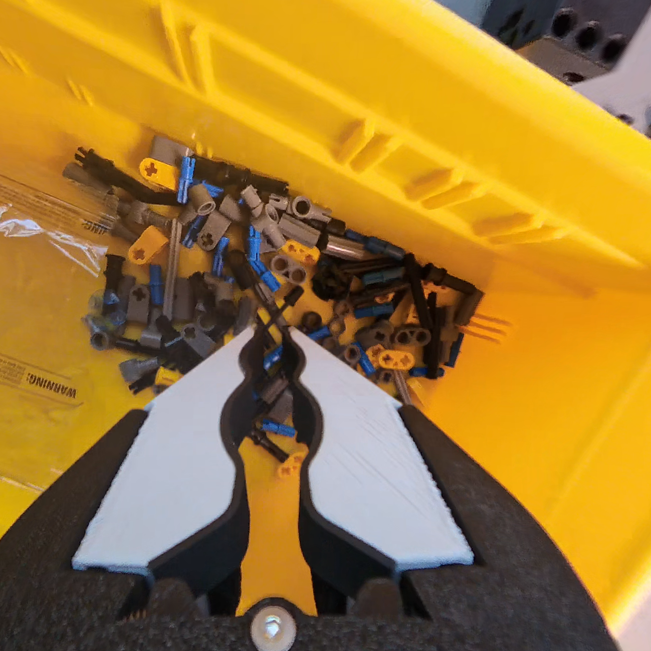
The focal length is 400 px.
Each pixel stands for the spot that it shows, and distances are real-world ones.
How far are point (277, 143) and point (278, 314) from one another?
0.202 ft

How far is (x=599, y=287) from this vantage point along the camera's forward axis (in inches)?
5.31

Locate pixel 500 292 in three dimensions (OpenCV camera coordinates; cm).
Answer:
(6.8, -1.1, 17.3)

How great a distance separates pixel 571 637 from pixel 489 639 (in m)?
0.011

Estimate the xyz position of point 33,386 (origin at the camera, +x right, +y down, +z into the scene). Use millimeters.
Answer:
(-121, 25, 151)

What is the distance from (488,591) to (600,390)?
8.7 cm

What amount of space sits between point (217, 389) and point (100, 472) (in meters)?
0.034

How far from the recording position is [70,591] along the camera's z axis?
0.051 metres

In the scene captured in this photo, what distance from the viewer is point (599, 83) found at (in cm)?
18.7

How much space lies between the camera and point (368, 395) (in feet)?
0.330

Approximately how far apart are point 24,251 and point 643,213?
188 millimetres

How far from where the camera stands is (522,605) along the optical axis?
0.058 meters

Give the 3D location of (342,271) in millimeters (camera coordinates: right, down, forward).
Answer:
(5, -20, 165)

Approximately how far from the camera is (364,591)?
5.6 centimetres

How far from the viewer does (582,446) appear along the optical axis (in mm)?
121

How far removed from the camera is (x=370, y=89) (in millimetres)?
86

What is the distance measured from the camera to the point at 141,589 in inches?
2.10
